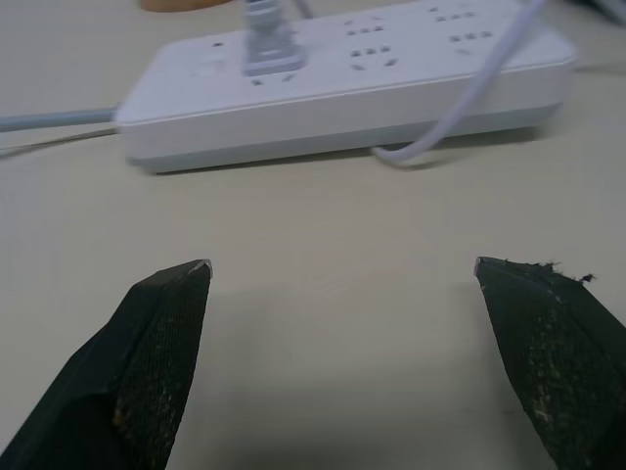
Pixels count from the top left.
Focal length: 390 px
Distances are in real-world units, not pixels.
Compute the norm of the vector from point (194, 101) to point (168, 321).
around 121 millimetres

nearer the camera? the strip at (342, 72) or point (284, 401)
point (284, 401)

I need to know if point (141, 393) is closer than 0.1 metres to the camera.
yes

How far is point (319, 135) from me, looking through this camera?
around 164 millimetres

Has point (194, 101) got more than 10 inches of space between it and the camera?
no

